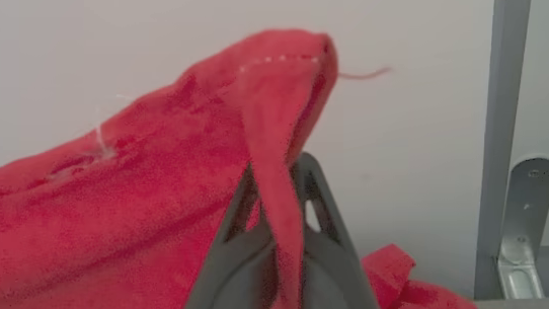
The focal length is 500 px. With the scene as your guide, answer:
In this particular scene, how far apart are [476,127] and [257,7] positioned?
0.666 feet

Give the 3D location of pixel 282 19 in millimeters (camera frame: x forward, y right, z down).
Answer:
(358, 6, -99)

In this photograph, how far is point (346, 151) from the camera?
43.6 cm

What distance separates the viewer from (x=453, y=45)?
1.172 ft

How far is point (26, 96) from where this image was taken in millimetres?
434

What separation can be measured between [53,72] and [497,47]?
13.89 inches

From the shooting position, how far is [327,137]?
1.410ft

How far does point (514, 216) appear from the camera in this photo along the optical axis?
0.483 metres

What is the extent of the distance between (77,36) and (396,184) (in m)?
0.301

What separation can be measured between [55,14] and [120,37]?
5.1 cm

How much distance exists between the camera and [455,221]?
0.482 m

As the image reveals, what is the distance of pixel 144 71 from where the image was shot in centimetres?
40.4

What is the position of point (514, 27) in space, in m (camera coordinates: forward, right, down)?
(0.345, 0.170, -0.090)

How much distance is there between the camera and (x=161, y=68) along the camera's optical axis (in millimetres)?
400

